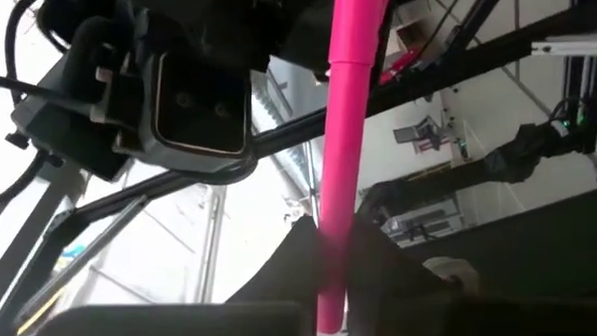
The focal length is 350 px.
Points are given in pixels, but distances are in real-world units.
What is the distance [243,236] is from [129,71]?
3.792 m

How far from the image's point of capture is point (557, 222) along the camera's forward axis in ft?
6.785

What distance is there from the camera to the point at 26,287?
617 millimetres

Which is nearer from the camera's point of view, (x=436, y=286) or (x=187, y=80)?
(x=436, y=286)

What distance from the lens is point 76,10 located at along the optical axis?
0.206 m

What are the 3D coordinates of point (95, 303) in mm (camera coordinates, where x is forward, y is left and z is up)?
(2283, 1354, -900)

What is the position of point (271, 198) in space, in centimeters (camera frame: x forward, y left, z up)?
(459.4, 35.6, -39.5)

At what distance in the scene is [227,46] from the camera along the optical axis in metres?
0.155

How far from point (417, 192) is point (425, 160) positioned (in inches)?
203.03

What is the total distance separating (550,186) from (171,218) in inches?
130.84

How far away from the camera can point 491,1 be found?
0.462 metres

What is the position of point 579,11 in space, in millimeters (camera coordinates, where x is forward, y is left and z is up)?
(489, -388, 217)

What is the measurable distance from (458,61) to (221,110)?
46.5cm

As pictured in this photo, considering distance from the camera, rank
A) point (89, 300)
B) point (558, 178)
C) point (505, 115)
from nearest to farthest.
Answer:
1. point (89, 300)
2. point (558, 178)
3. point (505, 115)

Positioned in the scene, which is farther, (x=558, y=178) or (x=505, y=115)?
(x=505, y=115)

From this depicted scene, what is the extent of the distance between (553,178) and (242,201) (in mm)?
3007

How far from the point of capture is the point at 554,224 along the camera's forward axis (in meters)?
2.063

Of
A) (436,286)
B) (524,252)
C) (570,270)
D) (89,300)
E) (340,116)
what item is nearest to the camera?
(436,286)

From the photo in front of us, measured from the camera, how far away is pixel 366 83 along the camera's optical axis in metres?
0.086

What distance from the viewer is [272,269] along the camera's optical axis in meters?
0.069

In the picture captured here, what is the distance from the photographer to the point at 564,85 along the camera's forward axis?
62.7cm

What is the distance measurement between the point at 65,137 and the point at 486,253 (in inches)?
91.84

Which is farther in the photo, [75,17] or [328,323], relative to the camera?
[75,17]
